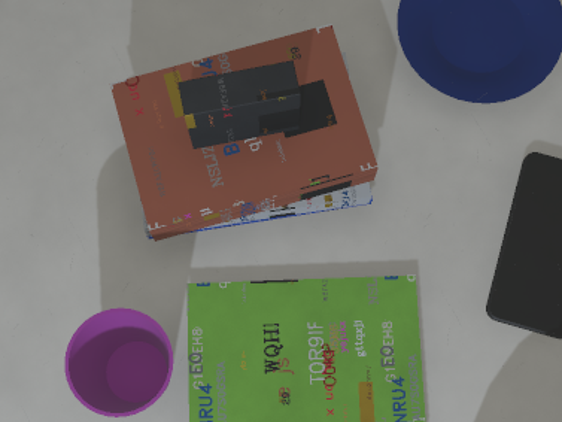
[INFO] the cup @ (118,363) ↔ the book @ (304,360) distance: 160 mm
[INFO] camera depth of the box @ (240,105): 670 mm
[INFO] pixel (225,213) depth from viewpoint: 737 mm
